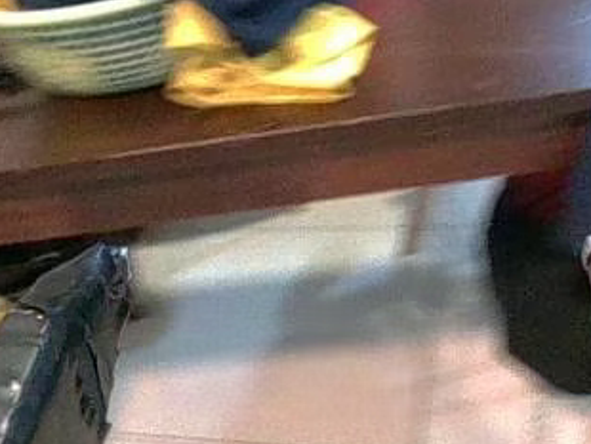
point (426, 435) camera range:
1.075m
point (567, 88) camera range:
0.503m
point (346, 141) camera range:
0.524m
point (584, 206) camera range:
0.525m
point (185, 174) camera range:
0.547m
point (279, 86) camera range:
0.553m
